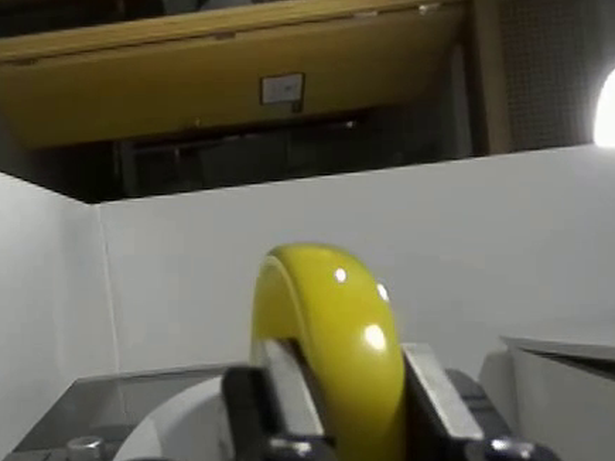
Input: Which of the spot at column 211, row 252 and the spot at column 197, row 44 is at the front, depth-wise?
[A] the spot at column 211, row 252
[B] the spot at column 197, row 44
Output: [A]
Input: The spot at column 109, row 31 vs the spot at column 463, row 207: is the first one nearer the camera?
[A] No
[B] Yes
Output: [A]
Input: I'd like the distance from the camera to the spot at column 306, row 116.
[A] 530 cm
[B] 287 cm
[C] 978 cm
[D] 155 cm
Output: [A]
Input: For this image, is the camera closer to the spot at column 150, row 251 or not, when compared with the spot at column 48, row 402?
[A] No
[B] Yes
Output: [A]
